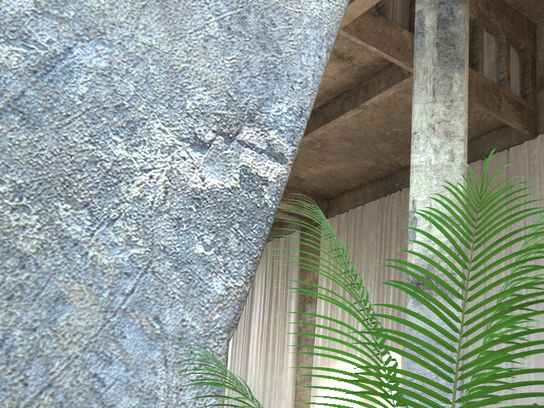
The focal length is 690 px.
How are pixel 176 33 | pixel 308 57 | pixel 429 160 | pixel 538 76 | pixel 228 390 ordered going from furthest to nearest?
1. pixel 228 390
2. pixel 538 76
3. pixel 429 160
4. pixel 308 57
5. pixel 176 33

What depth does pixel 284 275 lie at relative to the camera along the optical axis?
70.9ft

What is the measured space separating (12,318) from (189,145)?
487mm

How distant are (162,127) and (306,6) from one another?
53 cm

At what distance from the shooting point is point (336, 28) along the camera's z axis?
1749 mm

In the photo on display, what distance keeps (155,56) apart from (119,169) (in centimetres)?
26

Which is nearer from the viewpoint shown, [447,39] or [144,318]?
[144,318]

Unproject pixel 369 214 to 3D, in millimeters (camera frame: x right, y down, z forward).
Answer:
(2657, 286, 18937)

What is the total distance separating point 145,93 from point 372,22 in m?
12.0

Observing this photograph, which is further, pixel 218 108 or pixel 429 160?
pixel 429 160

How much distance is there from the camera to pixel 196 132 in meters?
1.44

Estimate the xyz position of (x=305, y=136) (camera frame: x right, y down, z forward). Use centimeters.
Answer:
(78, -151, 1610)

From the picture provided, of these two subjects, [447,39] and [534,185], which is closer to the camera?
[447,39]

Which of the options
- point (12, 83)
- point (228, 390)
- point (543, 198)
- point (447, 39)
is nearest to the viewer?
point (12, 83)

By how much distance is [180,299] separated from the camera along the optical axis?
4.31ft

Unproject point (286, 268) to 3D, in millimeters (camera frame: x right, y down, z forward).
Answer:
(461, 2017, 21620)

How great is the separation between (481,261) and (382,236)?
58.4 ft

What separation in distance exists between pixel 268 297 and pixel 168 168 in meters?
20.9

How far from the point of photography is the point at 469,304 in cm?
1509

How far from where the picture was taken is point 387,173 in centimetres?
1890

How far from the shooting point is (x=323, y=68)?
1691mm

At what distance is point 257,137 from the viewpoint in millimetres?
1523

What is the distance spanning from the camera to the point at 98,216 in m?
1.27
